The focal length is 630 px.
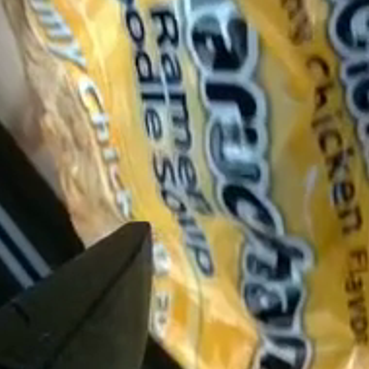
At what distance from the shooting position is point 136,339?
0.098m

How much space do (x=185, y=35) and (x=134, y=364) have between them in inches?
1.93

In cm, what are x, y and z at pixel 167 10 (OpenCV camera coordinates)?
(-0.2, -2.5, 9.1)

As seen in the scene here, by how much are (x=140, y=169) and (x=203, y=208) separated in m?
0.014

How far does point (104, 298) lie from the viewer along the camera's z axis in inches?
3.19

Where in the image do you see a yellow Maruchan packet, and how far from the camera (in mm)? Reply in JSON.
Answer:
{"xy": [241, 111], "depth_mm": 92}

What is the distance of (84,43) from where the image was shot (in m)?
0.107

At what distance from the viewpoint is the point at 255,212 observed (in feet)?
0.319

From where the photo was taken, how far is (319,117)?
88 millimetres

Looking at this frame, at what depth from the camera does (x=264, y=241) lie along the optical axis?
0.099 m

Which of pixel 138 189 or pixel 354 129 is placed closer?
pixel 354 129

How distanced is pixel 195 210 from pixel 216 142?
0.046ft

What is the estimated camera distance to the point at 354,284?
9.5cm

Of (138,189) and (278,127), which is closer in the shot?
(278,127)

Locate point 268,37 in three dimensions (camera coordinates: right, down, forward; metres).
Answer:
(0.012, -0.020, 0.085)

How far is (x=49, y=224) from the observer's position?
0.224m
